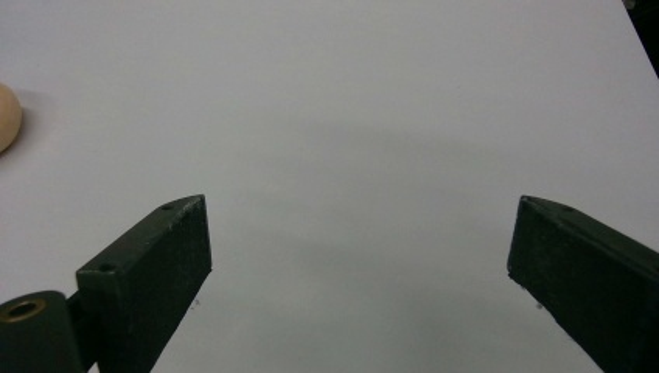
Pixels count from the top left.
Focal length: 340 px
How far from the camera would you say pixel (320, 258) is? 0.136 metres
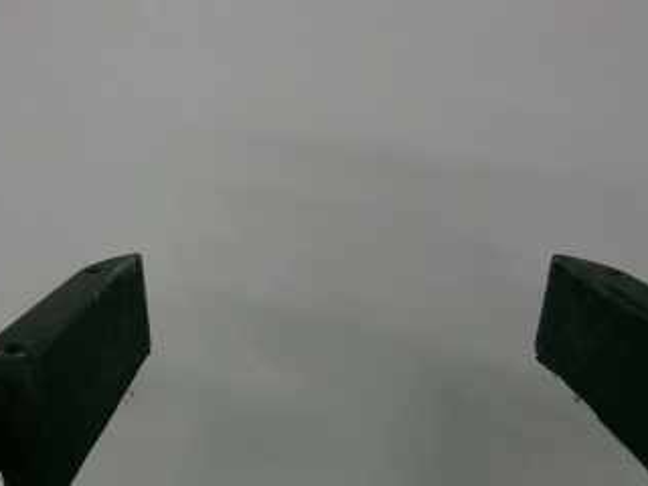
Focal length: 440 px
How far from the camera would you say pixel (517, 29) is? 0.210 metres
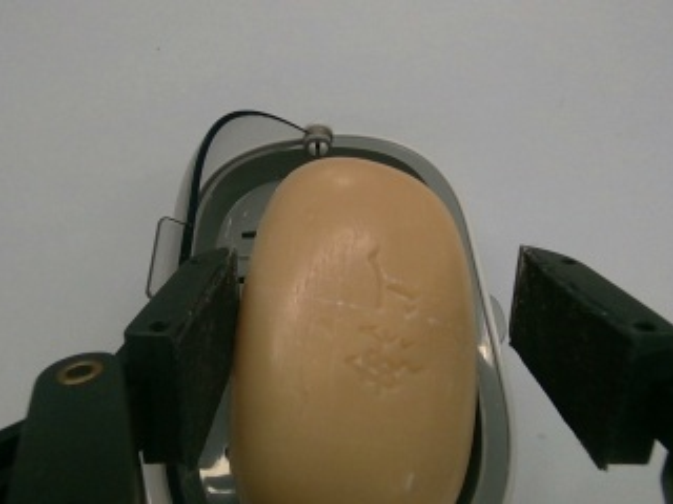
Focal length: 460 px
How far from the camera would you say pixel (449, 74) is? 0.240 metres
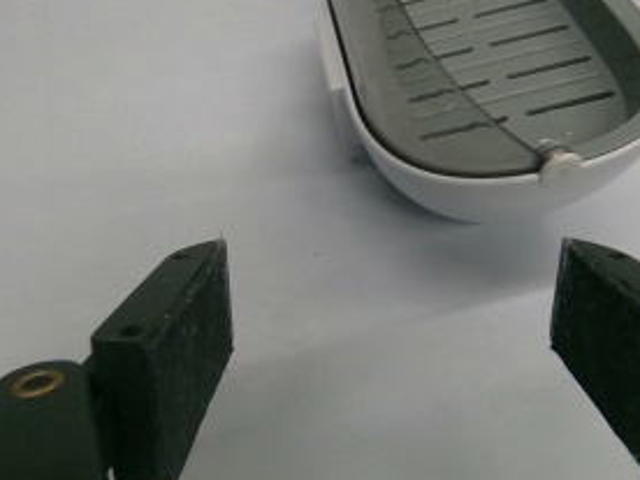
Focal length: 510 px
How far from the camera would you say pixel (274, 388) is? 0.133 metres
